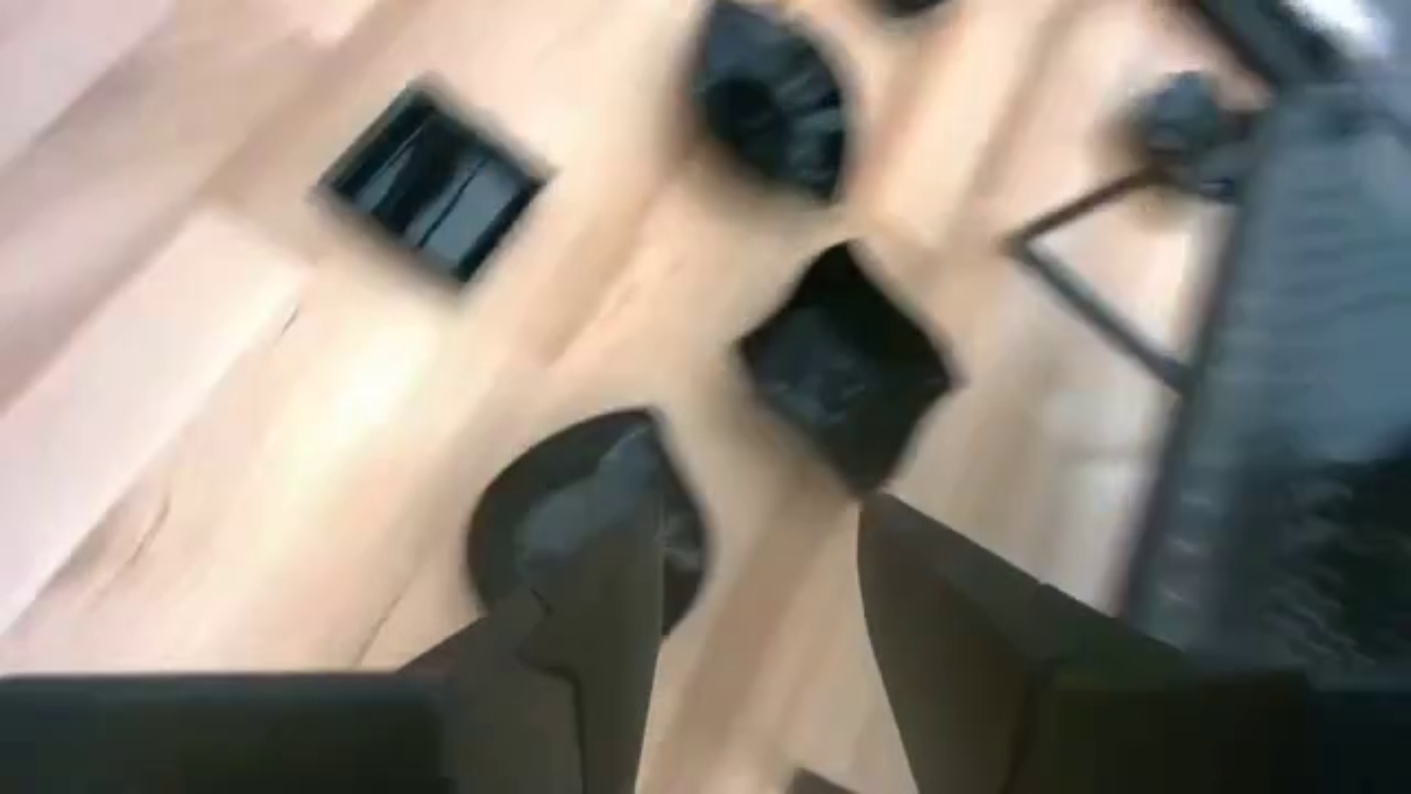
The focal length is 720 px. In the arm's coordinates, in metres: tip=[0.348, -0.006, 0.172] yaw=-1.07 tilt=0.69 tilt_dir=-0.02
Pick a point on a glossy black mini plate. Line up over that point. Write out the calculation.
Glossy black mini plate: at (437, 186)
Spot straight below the gripper: (547, 547)
Offset right in the image ≈ -0.052 m
Offset up in the image ≈ 0.137 m
Image right, in the arm's axes = (cos(yaw), sin(yaw)) = (cos(-1.07), sin(-1.07)) = (0.480, -0.877)
Image up, in the arm's axes = (-sin(yaw), cos(yaw)) = (0.877, 0.480)
Move = offset right · image right + offset up · image up = -0.052 · (0.480, -0.877) + 0.137 · (0.877, 0.480) = (0.095, 0.111) m
New position = tip + move = (0.348, -0.006) + (0.095, 0.111) = (0.443, 0.105) m
Distance to move = √(0.095² + 0.111²) = 0.146 m
Lined up before moving (within 0.02 m)? 0.146 ≥ 0.02, so no
